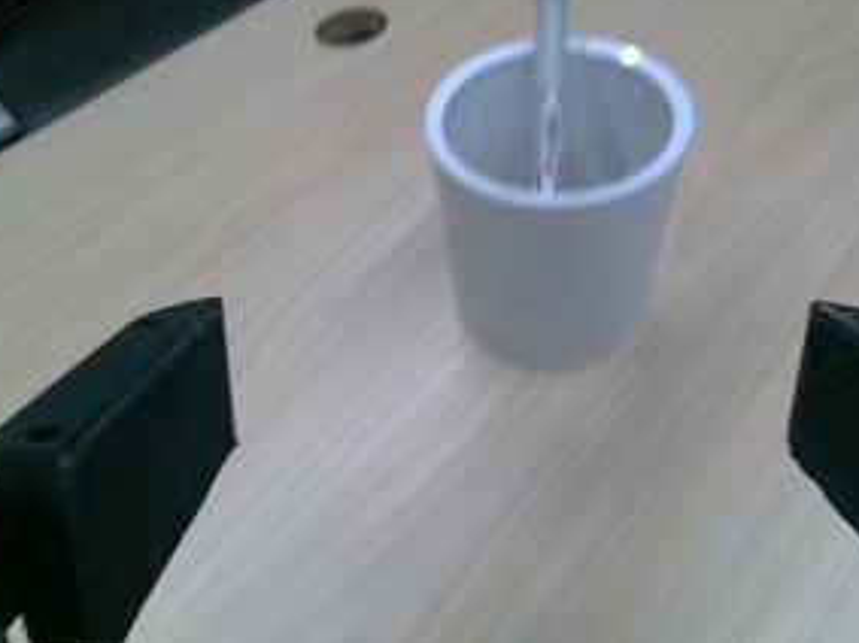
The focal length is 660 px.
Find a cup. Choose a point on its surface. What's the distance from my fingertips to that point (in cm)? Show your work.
Where the fingertips would meet: at (508, 341), depth ≈ 11.4 cm
Cup: at (560, 238), depth ≈ 20.4 cm
Forward = object depth − fingertip depth = 20.4 − 11.4 = 9.0 cm
Right of the fingertips ≈ 2.4 cm
Down from the fingertips ≈ -2.6 cm
Distance = √(forward² + right² + down²) = √(9.0² + 2.4² + (-2.6)²) = 9.7 cm
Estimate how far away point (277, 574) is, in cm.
22.9
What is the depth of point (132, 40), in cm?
173.9
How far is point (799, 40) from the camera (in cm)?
38.4
